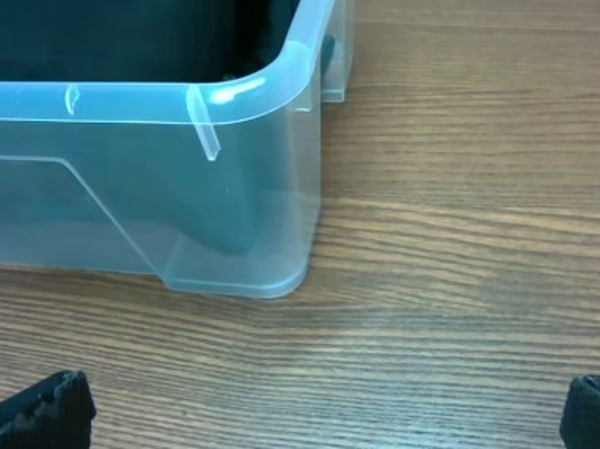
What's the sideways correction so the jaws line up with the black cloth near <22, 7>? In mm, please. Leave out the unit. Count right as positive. -124
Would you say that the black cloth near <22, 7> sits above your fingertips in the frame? yes
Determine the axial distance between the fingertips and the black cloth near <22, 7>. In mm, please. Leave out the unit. 147
